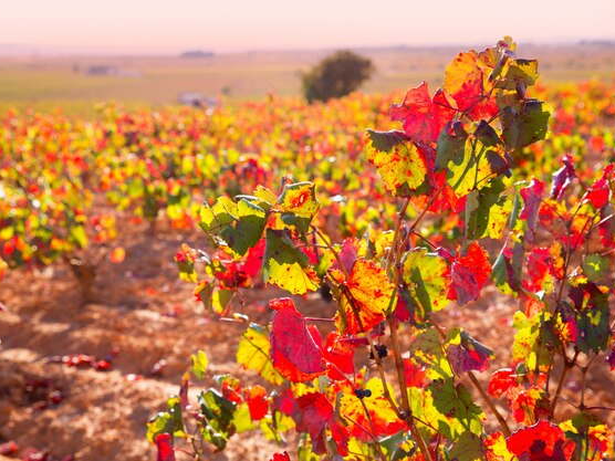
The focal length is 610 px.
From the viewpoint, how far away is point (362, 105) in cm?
1759

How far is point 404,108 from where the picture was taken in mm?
1102

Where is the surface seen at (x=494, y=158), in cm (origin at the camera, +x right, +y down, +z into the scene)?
(32, -12, 104)

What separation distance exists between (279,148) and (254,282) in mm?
3891

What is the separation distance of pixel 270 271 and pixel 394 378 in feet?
10.3

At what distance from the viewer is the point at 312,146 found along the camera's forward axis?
28.5ft

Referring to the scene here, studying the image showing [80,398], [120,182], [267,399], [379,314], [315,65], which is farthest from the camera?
[315,65]

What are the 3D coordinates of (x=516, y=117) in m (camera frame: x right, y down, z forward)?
(0.37, -0.20, 1.09)

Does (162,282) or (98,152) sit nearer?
(162,282)

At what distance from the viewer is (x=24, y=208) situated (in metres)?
5.63

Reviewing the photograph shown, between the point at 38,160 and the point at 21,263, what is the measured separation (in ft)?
20.3

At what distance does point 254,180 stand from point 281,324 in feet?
11.8

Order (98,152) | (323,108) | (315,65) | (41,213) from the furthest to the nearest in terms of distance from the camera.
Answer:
(315,65), (323,108), (98,152), (41,213)

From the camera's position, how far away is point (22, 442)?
3.56 metres

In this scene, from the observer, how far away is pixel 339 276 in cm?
112

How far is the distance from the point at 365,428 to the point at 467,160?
74 cm

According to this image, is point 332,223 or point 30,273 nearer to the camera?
point 30,273

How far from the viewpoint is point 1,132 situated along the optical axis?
12.1m

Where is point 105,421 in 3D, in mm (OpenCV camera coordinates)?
(-1238, 1174, 3712)

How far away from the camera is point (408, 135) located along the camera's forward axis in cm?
109

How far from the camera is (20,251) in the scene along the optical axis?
4992 mm

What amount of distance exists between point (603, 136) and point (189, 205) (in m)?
6.86
